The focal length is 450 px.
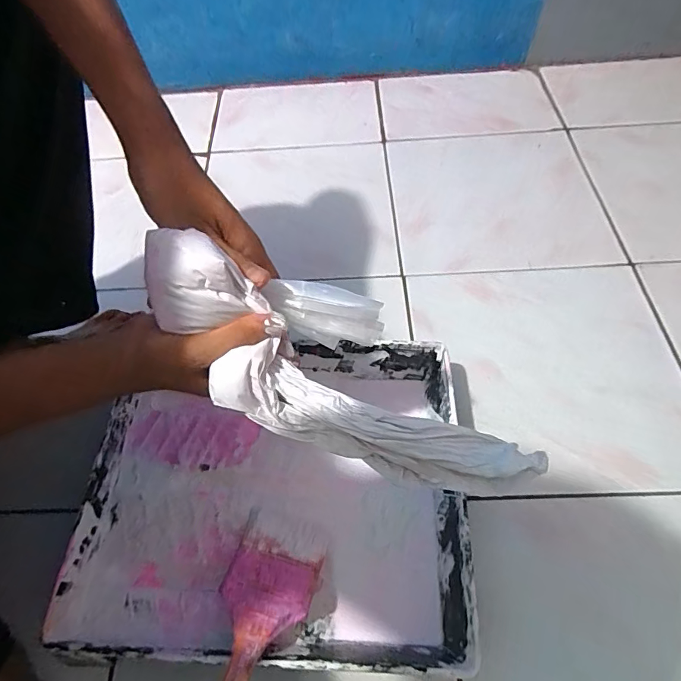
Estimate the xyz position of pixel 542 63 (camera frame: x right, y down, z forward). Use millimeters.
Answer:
(367, -502, 872)

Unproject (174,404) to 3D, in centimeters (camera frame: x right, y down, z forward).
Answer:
(-18.5, 7.3, 48.3)

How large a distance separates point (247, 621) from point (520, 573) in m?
0.260

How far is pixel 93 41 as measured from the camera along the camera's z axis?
0.270 m

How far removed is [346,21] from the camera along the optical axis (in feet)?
2.639

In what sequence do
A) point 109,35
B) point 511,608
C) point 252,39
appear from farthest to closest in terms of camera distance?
point 252,39 → point 511,608 → point 109,35

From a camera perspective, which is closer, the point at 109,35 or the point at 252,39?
the point at 109,35

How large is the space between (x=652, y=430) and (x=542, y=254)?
0.847 ft

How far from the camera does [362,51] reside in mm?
841

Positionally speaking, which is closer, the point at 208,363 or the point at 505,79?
the point at 208,363

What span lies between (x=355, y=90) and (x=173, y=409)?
699mm

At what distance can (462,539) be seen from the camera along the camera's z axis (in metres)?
0.370

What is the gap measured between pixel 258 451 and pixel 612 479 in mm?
360

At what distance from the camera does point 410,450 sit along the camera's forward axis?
0.256m

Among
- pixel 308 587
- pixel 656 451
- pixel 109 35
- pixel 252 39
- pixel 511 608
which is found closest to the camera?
pixel 109 35

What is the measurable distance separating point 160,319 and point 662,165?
0.788 metres

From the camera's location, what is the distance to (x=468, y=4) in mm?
810

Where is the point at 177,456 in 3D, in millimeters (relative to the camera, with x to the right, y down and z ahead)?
(-167, 120, 443)

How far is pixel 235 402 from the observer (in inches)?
11.24

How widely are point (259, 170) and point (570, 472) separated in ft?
2.001

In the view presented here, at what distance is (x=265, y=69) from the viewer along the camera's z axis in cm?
85.1

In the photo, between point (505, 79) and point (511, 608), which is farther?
point (505, 79)

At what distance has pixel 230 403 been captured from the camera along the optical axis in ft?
0.937
